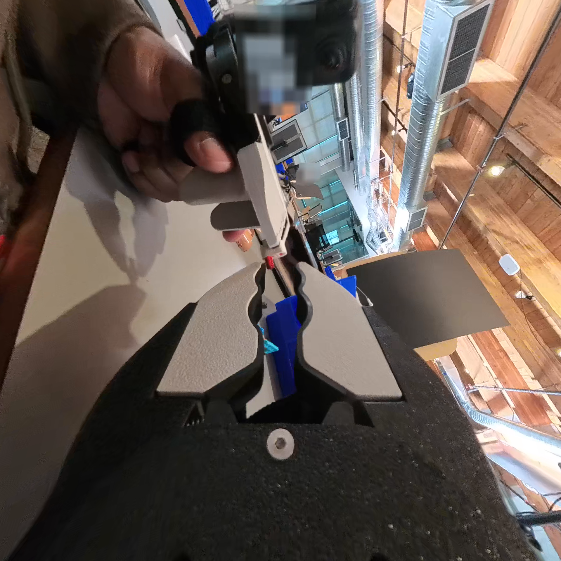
The z-distance from the camera to point (251, 206) is 17.8 centimetres.
Out of point (514, 454) and point (41, 460), closest to the camera is point (41, 460).
In camera coordinates, point (513, 152) has a depth of 284.2 centimetres.
Of point (289, 231) and point (533, 302), the camera is farther from point (533, 302).
In camera coordinates, point (42, 388) has a depth of 9.7 centimetres.
The distance of point (289, 231) from point (41, 460) is about 67.1 centimetres.
